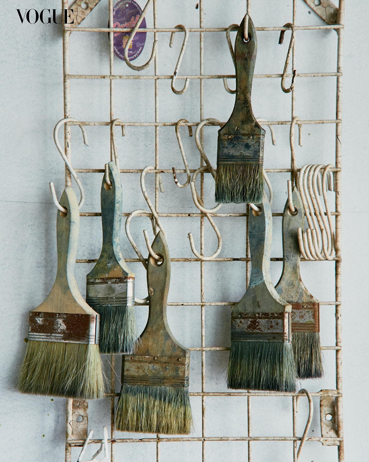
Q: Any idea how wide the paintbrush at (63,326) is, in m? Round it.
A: 0.07 meters.
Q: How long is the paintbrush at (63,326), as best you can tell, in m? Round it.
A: 0.22 meters.
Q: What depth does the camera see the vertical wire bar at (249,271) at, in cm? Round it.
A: 84 centimeters.
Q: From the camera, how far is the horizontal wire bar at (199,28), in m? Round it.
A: 0.82 meters.
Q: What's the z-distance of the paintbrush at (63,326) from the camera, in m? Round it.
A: 0.78 meters.
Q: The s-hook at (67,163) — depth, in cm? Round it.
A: 81 centimeters.
